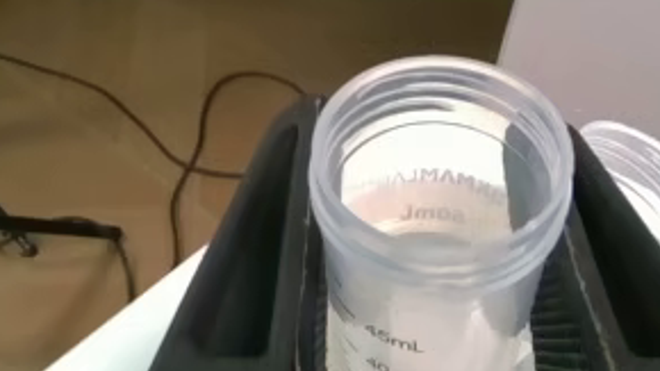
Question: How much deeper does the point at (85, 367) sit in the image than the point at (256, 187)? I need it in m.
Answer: Around 0.123 m

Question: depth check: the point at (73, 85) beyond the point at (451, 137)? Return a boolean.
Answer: True

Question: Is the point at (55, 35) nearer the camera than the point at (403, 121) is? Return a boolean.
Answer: False

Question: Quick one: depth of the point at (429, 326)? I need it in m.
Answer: Around 0.097 m

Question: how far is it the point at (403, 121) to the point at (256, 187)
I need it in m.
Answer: Around 0.024 m

